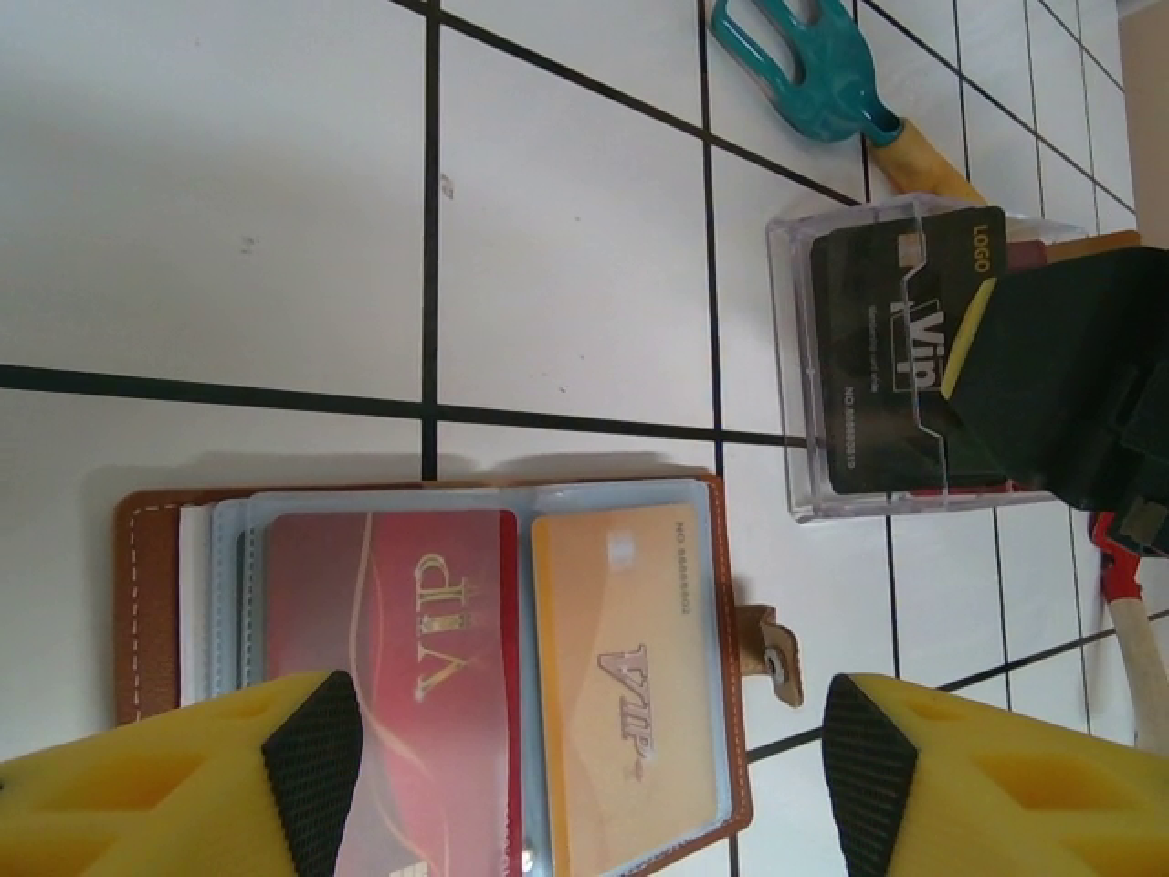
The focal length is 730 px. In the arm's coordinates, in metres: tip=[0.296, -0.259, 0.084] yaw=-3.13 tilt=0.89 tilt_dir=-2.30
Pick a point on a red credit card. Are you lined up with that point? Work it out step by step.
Red credit card: at (395, 598)
Where the gripper would land, going straight down: (383, 653)
Offset right in the picture ≈ 0.002 m
Offset up in the picture ≈ 0.011 m
Picture right, in the arm's axes = (cos(yaw), sin(yaw)) = (cos(-3.13), sin(-3.13)) = (-1.000, -0.012)
Picture up, in the arm's axes = (-sin(yaw), cos(yaw)) = (0.012, -1.000)
Move = offset right × picture right + offset up × picture up = 0.002 × (-1.000, -0.012) + 0.011 × (0.012, -1.000) = (-0.002, -0.011) m
New position = tip + move = (0.296, -0.259) + (-0.002, -0.011) = (0.294, -0.270) m
Distance to move = √((-0.002)² + (-0.011)²) = 0.011 m
Lined up (within 0.02 m)? 0.011 < 0.02, so yes
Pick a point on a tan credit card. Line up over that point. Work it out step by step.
Tan credit card: at (623, 616)
Where the gripper would land, going straight down: (383, 653)
Offset right in the picture ≈ 0.063 m
Offset up in the picture ≈ 0.004 m
Picture right, in the arm's axes = (cos(yaw), sin(yaw)) = (cos(-3.13), sin(-3.13)) = (-1.000, -0.012)
Picture up, in the arm's axes = (-sin(yaw), cos(yaw)) = (0.012, -1.000)
Move = offset right × picture right + offset up × picture up = 0.063 × (-1.000, -0.012) + 0.004 × (0.012, -1.000) = (-0.063, -0.005) m
New position = tip + move = (0.296, -0.259) + (-0.063, -0.005) = (0.233, -0.264) m
Distance to move = √((-0.063)² + (-0.005)²) = 0.063 m
Lined up before moving (within 0.02 m)? 0.063 ≥ 0.02, so no
